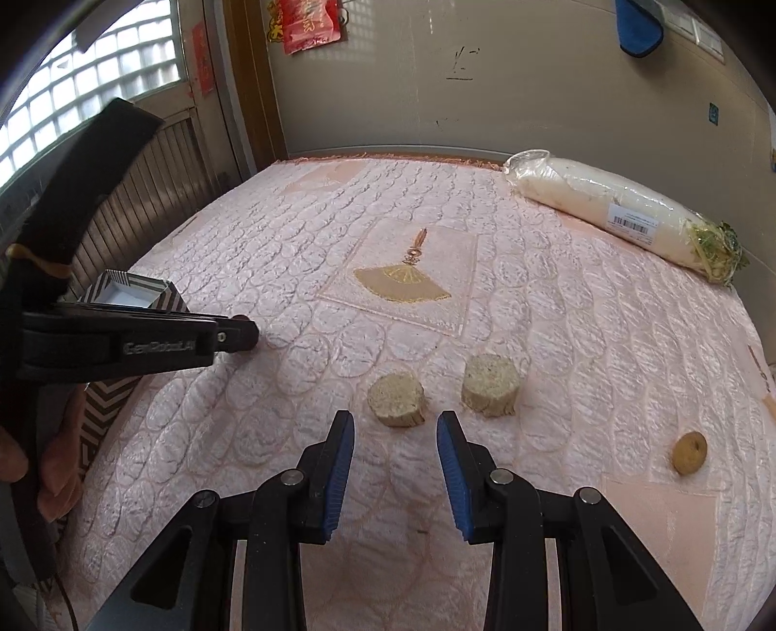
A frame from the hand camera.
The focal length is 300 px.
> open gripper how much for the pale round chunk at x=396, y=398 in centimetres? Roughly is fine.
3 centimetres.
